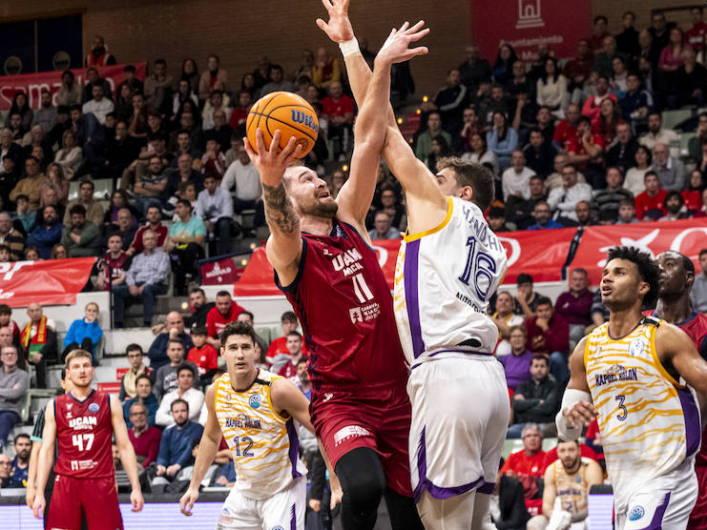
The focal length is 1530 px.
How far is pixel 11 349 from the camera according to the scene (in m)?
20.3

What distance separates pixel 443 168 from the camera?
23.2 ft

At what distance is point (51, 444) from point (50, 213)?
10937 millimetres

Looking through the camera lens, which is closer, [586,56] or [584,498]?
[584,498]

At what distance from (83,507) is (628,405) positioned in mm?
7017

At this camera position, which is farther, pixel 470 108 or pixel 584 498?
pixel 470 108

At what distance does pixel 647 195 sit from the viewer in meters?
19.5

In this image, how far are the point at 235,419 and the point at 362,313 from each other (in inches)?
150

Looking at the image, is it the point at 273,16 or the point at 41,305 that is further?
the point at 273,16

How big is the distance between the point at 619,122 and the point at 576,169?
0.87 meters

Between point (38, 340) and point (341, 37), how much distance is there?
48.5 ft

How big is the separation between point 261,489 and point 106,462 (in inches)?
140

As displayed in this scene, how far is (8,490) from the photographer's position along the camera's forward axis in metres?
17.1

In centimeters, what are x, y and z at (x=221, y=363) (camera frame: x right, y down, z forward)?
(-163, 122, 1891)

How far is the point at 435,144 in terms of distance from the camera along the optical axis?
70.4 ft

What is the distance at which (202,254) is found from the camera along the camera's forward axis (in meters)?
21.8

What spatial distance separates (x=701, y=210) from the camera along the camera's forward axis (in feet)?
62.5

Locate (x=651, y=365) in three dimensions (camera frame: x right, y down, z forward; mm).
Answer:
(1375, 465, 7046)

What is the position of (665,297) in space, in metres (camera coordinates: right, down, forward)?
(1.60, 0.17, 7.83)

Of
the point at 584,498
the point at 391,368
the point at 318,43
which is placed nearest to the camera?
the point at 391,368

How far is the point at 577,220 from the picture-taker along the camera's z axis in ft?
64.0

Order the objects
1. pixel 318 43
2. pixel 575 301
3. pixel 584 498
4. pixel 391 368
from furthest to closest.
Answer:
pixel 318 43, pixel 575 301, pixel 584 498, pixel 391 368

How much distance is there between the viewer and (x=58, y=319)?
849 inches
